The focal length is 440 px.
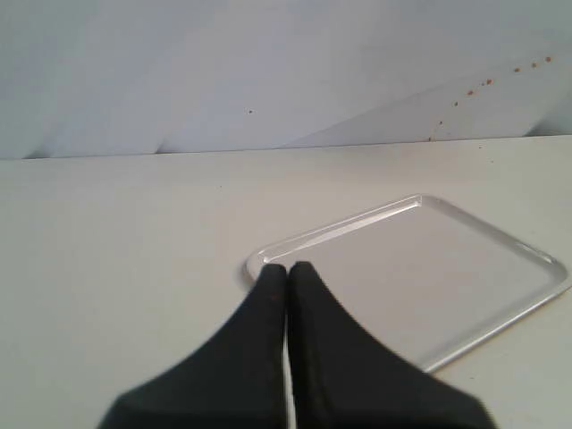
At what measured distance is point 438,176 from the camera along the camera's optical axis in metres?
0.614

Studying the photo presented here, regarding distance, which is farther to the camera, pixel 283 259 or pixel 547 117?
pixel 547 117

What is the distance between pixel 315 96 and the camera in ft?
2.298

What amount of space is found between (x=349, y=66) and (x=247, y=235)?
0.337 meters

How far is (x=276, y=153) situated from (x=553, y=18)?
0.457 meters

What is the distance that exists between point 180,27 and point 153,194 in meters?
0.232

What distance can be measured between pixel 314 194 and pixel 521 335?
0.961ft

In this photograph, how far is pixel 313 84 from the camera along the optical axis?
2.258ft

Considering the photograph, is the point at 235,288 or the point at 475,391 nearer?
the point at 475,391

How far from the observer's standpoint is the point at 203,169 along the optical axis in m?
0.661

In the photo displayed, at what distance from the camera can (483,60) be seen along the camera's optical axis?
69.7 centimetres

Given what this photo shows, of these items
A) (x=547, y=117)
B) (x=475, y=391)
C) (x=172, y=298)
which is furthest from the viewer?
(x=547, y=117)

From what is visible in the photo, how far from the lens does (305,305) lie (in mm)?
97

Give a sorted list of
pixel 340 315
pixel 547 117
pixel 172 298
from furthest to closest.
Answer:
pixel 547 117 > pixel 172 298 > pixel 340 315

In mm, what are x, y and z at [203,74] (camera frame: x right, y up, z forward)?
(-120, 177, 650)

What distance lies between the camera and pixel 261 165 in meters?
0.671

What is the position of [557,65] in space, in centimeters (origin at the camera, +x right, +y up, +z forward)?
(42.7, 20.2, 69.6)

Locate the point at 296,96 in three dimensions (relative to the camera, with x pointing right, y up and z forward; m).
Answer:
(0.019, 0.154, 0.694)

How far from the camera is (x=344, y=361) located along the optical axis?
0.241 ft

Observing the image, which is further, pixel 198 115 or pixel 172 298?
pixel 198 115

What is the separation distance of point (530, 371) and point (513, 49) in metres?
0.532

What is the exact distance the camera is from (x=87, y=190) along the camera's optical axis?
0.607 meters

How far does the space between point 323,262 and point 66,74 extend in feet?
1.481
